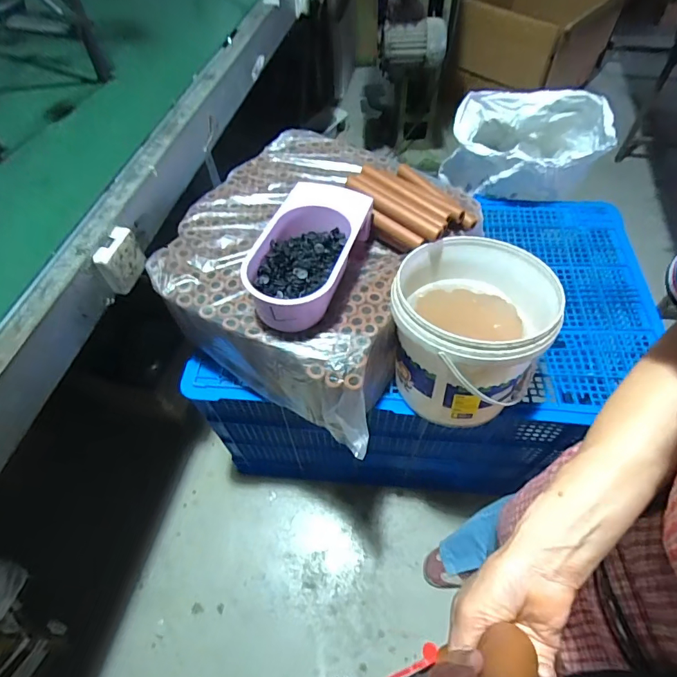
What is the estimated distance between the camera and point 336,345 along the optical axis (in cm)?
66.4

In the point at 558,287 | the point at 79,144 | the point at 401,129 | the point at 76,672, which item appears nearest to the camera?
the point at 558,287

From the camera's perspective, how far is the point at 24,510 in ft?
3.490

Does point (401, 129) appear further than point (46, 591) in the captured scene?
Yes

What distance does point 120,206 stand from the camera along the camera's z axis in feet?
2.478

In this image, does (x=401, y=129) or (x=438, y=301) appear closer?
(x=438, y=301)

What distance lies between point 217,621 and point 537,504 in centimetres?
108.5

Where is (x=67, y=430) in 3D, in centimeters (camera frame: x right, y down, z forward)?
(-73.8, 25.1, 116.3)

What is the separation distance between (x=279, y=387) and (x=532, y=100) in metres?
1.028

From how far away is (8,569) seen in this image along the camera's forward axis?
37.54 inches

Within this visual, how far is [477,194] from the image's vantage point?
1.194 m

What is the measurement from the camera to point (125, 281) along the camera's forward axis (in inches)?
29.49

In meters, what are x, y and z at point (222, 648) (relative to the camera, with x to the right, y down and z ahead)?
(-0.292, 0.779, 1.074)

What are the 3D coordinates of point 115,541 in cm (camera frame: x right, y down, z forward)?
(-61.0, 55.6, 117.0)

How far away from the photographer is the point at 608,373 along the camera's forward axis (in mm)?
873

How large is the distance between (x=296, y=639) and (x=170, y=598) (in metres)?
0.354

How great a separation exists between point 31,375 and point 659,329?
3.959ft

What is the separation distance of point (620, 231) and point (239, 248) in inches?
38.86

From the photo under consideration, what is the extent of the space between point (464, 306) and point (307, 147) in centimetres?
51.4

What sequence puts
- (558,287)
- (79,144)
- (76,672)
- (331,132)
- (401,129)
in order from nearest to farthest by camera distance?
1. (558,287)
2. (79,144)
3. (76,672)
4. (401,129)
5. (331,132)

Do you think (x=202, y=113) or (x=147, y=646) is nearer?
(x=202, y=113)

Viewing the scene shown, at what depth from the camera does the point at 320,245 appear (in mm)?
736

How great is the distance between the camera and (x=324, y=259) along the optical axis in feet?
2.351
